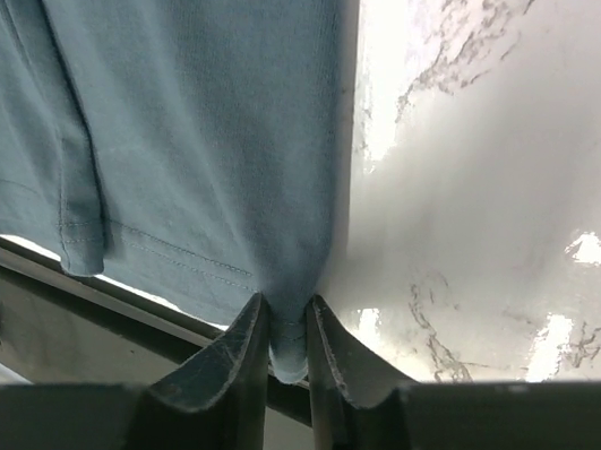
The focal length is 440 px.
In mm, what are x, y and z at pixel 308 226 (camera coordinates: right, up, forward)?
(2, -1, 129)

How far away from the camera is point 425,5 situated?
0.093 metres

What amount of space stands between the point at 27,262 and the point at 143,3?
0.673 feet

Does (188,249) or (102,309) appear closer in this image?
(188,249)

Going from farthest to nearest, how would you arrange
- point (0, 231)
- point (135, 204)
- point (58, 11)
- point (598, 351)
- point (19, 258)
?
1. point (19, 258)
2. point (0, 231)
3. point (135, 204)
4. point (58, 11)
5. point (598, 351)

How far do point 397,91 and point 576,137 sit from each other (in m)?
0.038

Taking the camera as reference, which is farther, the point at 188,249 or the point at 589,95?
the point at 188,249

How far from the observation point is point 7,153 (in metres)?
0.193

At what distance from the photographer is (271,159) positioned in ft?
0.406

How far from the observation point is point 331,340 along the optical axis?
10.0 cm

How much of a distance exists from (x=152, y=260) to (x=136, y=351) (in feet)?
0.289

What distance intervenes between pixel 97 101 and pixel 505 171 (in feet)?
0.414

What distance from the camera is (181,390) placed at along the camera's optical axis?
0.071 m

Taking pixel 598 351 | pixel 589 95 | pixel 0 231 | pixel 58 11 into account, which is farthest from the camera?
pixel 0 231

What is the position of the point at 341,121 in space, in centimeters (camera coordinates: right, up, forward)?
(1.0, 2.6, 11.4)

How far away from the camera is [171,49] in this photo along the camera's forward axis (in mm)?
118

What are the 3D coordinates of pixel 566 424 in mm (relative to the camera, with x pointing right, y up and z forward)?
(20, -15, 32)

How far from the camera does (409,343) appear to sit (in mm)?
139

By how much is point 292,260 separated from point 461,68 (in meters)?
0.070

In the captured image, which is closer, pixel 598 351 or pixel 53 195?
pixel 598 351

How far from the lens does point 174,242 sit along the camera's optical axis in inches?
6.33

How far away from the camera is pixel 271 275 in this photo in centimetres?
13.8
